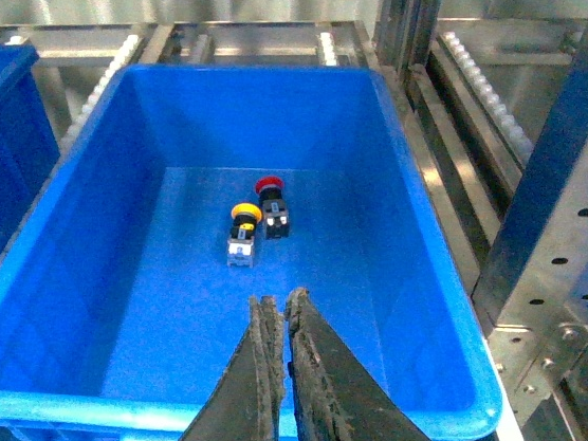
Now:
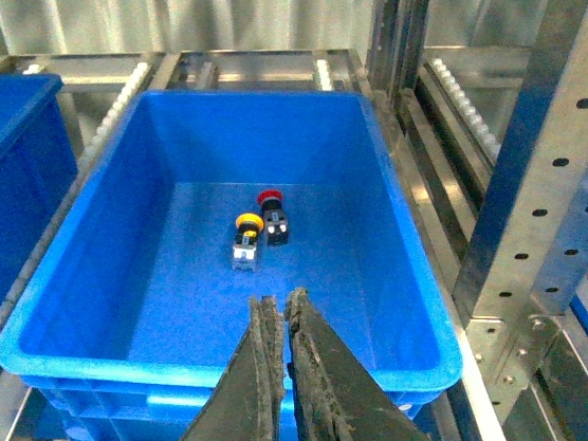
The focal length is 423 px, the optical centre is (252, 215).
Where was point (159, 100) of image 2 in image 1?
[145, 76]
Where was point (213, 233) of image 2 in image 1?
[206, 225]
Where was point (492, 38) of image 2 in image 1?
[509, 10]
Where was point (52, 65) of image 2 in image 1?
[35, 36]
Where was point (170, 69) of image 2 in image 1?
[163, 41]
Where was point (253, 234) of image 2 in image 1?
[250, 227]
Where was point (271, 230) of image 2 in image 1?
[270, 222]
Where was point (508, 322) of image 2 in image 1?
[536, 331]
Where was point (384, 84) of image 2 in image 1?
[393, 59]
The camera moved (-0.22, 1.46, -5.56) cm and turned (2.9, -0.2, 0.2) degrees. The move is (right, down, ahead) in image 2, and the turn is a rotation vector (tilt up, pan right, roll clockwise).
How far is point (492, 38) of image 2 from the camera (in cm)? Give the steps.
Match in image 1: (509, 10)
Lens distortion: small
Corrected for the turn = (509, 10) rotated by (-2.9, 0.2, -0.2) degrees = (504, 35)
Shift in x = 504 − 492 = 12 px
Pixels from centre = 504 − 252 = 252 px
Depth = (focal length × move right − pixels from centre × move ahead) ÷ shift = (423 × (-0.22) − 252 × (-5.56)) ÷ 12 = (-93.06 − (-1401.12)) ÷ 12 = 1308.06 ÷ 12 = 109.0 cm
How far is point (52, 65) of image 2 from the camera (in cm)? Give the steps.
Match in image 1: (35, 36)
Lens distortion: small
Corrected for the turn = (35, 36) rotated by (-2.9, 0.2, -0.2) degrees = (41, 62)
Shift in x = 41 − 52 = -11 px
Pixels from centre = 41 − 252 = -211 px
Depth = (focal length × move right − pixels from centre × move ahead) ÷ shift = (423 × (-0.22) − (-211) × (-5.56)) ÷ (-11) = (-93.06 − 1173.16) ÷ (-11) = -1266.22 ÷ (-11) = 115.1 cm
